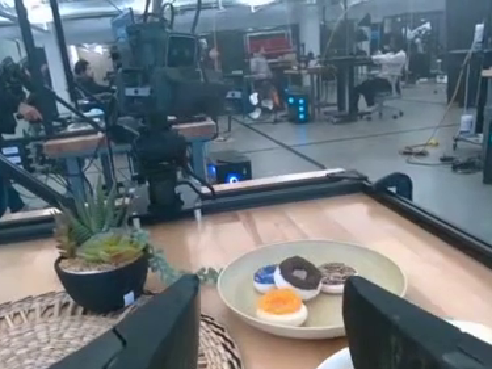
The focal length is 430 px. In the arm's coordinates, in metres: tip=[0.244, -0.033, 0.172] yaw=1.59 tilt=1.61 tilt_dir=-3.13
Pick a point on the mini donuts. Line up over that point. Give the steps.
Mini donuts: at (287, 296)
Where the gripper would land: below the image
Gap right in the image ~ 0.034 m
Gap up in the image ~ 0.289 m
Image right, in the arm's axes = (cos(yaw), sin(yaw)) = (cos(1.59), sin(1.59)) = (-0.019, 1.000)
Image up, in the arm's axes = (-sin(yaw), cos(yaw)) = (-1.000, -0.019)
Move = gap right * image right + gap up * image up = 0.034 * (-0.019, 1.000) + 0.289 * (-1.000, -0.019) = (-0.290, 0.029) m
New position = tip + move = (0.244, -0.033) + (-0.290, 0.029) = (-0.046, -0.004) m
Distance to move = sqrt((-0.290)**2 + 0.029**2) = 0.291 m
Already lined up (within 0.02 m)? 0.291 >= 0.02, so no
